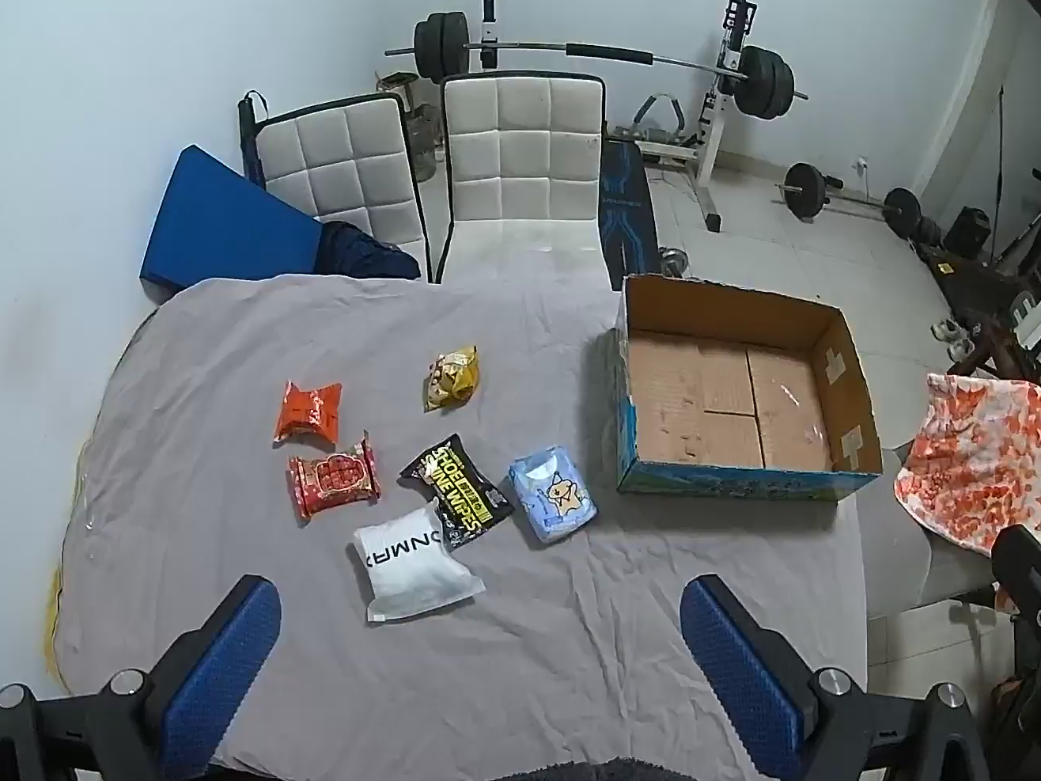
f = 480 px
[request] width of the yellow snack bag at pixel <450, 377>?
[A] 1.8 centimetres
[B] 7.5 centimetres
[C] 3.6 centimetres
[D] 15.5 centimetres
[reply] B
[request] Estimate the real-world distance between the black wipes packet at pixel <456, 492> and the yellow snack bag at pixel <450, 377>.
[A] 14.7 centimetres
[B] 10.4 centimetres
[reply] A
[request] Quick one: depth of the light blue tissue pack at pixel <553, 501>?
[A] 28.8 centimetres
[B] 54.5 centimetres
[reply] B
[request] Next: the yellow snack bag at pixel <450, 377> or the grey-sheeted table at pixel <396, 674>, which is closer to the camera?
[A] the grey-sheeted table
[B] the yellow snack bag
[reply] A
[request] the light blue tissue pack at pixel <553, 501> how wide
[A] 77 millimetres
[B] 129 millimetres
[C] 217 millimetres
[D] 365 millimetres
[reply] A
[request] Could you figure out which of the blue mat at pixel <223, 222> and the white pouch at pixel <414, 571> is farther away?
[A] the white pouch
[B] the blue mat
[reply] B
